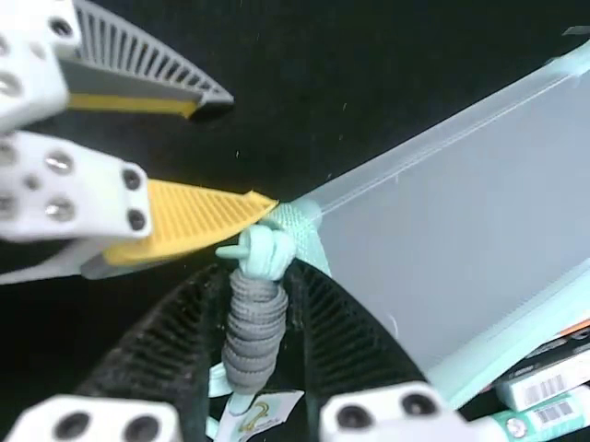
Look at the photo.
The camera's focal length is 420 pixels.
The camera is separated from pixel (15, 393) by 0.199 metres.
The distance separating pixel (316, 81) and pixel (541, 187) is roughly 0.146 metres.
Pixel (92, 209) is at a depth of 0.091 metres.
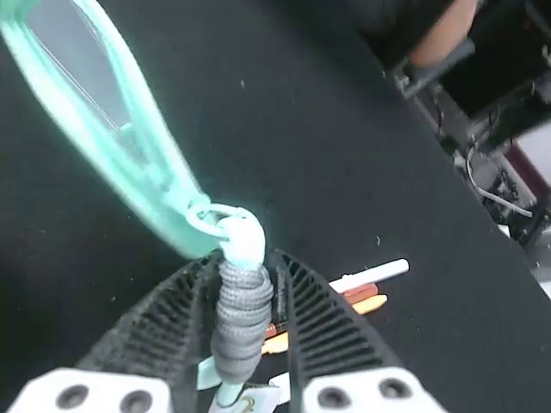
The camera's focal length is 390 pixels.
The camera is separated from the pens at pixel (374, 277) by 0.394 metres.
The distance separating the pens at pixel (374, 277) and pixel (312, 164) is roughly 0.132 metres.
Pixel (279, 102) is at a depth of 0.422 metres.
